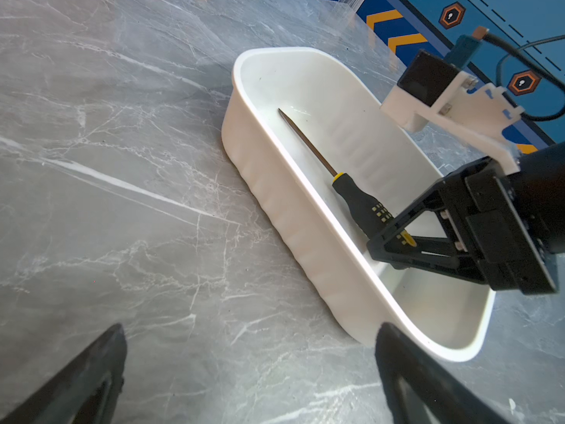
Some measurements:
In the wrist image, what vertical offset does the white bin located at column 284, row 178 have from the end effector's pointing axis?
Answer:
1.6cm up.
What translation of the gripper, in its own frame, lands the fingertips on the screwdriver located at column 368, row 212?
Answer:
10.6cm right, 3.5cm down, 14.4cm forward.
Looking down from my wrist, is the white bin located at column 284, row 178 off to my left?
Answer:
No.
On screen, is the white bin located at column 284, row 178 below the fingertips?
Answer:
No.
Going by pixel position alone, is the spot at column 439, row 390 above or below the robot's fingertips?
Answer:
Below.
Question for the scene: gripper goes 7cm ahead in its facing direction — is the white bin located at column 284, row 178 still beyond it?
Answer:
Yes.
